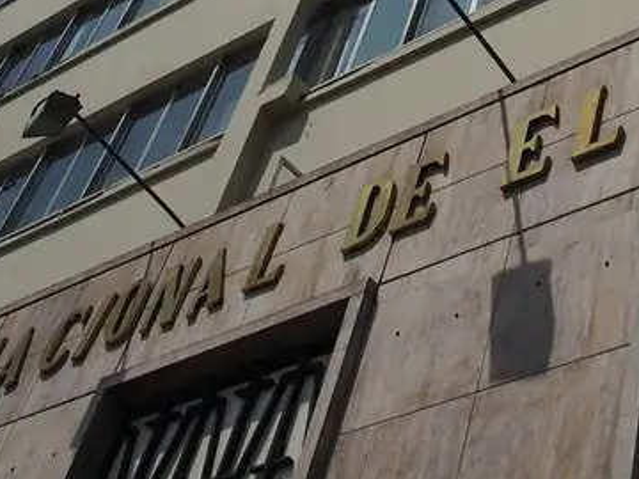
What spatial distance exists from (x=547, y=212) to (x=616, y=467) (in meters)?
2.45

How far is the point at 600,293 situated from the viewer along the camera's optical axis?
804 centimetres

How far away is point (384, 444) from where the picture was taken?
8644 millimetres

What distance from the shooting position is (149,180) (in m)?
16.1

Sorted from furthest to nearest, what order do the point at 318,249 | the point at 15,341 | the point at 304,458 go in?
the point at 15,341 → the point at 318,249 → the point at 304,458

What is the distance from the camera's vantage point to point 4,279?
1739 centimetres

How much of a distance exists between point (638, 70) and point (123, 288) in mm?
5519

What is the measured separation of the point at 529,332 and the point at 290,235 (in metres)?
3.35

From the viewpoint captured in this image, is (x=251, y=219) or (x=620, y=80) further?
(x=251, y=219)

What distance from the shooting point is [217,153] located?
49.2 ft

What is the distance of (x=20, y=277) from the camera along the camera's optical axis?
1713 cm

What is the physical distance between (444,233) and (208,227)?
10.5 ft

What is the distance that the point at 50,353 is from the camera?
1261 centimetres

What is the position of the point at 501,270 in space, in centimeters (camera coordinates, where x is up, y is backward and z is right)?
(-21, -889, 124)

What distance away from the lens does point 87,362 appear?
12.1 m

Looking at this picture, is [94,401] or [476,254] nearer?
[476,254]

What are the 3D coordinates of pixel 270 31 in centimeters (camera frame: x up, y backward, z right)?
(262, -1660, -59)

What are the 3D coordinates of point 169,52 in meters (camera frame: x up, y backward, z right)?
(2.61, -18.58, -2.06)

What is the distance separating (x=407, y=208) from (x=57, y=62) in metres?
13.5

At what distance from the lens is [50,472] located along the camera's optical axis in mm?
11248

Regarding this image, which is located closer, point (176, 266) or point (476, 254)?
point (476, 254)

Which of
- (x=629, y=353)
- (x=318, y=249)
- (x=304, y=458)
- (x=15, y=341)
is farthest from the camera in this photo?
(x=15, y=341)

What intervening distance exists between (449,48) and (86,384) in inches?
190
